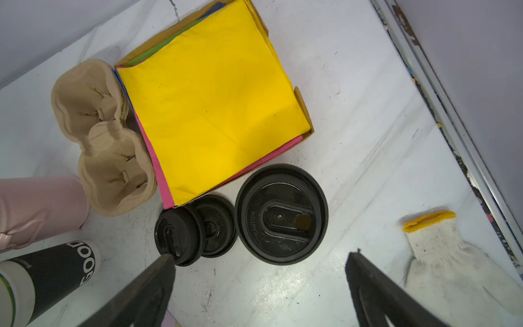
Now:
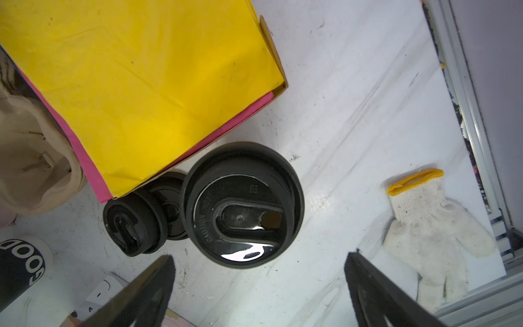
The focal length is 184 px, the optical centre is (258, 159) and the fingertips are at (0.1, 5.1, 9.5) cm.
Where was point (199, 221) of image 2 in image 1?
[250, 217]
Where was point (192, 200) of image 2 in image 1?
[247, 200]
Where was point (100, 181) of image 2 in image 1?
[167, 191]
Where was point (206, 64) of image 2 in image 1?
[255, 115]
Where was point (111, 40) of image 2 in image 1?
[195, 97]
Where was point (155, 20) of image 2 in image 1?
[226, 87]
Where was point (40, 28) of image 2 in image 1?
[153, 89]
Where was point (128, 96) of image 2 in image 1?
[199, 133]
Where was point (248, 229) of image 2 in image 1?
[286, 227]
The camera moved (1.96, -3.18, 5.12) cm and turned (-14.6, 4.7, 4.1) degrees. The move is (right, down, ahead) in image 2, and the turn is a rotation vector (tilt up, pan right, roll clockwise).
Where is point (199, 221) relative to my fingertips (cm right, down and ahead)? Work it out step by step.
Match in image 1: (250, 217)
Lens distortion: small
Corrected for the turn = (250, 217) rotated by (14.6, -4.7, -4.1) degrees = (238, 169)
Parallax in y = 169 - 221 = -52 px
Pixels from centre = 169 - 159 = 10 px
Depth = (focal length * move down - pixels from centre * move ahead) / parallax = (184 * (-3.18) - 10 * 5.12) / (-52) = (-585.12 - 51.2) / (-52) = -636.32 / (-52) = 12.2 cm
Right of the camera ≈ -3.9 cm
Down from the camera ≈ 3.9 cm
Offset = (right, down, depth) - fingertips = (-3.9, 3.9, 12.2) - (0.1, 5.1, 9.5) = (-4.0, -1.2, 2.7) cm
Would the fingertips close on that exact spot? no
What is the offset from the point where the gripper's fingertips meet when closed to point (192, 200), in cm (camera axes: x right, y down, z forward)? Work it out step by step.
Match in image 1: (247, 200)
Lens distortion: small
Corrected for the turn = (247, 200) rotated by (14.6, -4.7, -4.1) degrees = (233, 154)
Parallax in y = 154 - 200 = -46 px
Pixels from centre = 154 - 159 = -5 px
Depth = (focal length * move down - pixels from centre * move ahead) / parallax = (184 * (-3.18) - (-5) * 5.12) / (-46) = (-585.12 - (-25.6)) / (-46) = -559.52 / (-46) = 12.2 cm
Right of the camera ≈ -4.4 cm
Down from the camera ≈ 2.5 cm
Offset = (right, down, depth) - fingertips = (-4.4, 2.5, 12.2) - (0.1, 5.1, 9.5) = (-4.5, -2.6, 2.7) cm
Would the fingertips close on that exact spot? no
